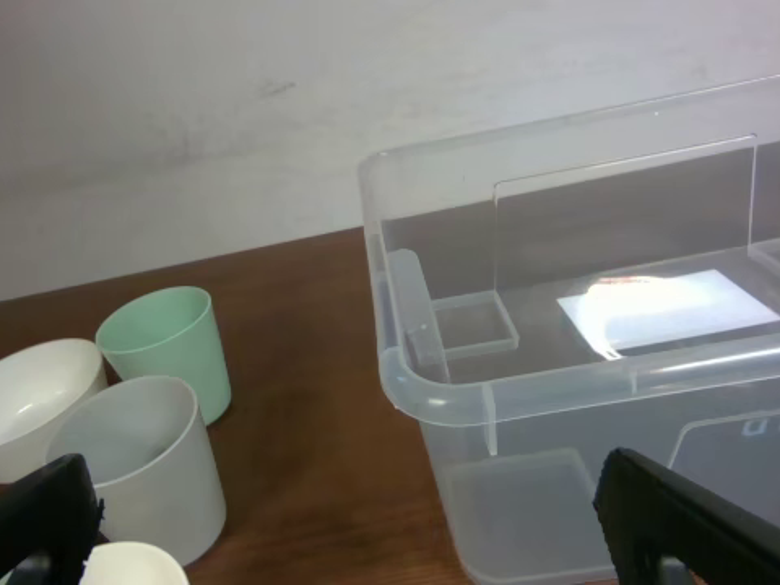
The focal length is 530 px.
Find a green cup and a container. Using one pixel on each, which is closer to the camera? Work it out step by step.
Green cup: at (179, 350), depth ≈ 32.5 cm
Container: at (619, 249), depth ≈ 41.9 cm
Comparison: 32.5 < 41.9
Closer to the camera: green cup
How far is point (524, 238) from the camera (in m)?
0.409
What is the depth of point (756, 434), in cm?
18.5
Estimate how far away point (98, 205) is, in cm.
58.8
